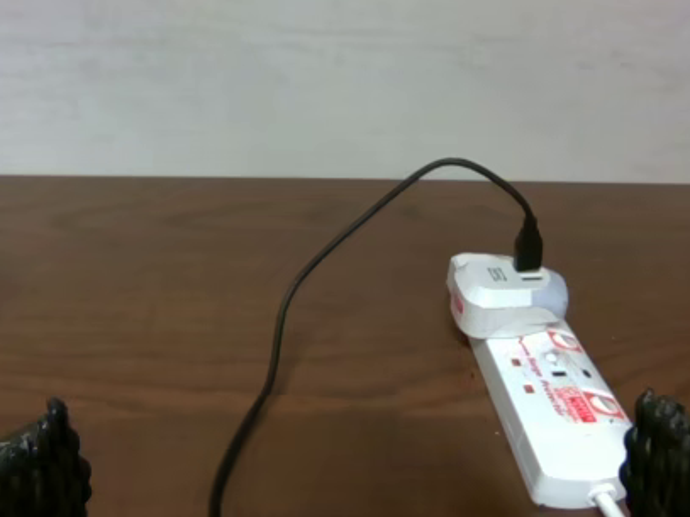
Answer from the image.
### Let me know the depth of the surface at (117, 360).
0.359 metres, roughly.

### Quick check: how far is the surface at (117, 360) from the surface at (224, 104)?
About 0.317 metres.

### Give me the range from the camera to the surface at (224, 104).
Its depth is about 0.578 metres.

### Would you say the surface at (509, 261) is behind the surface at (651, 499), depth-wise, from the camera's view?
yes

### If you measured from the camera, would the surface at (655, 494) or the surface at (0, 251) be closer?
Going with the surface at (655, 494).

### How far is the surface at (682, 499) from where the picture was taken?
Close to 0.076 metres.

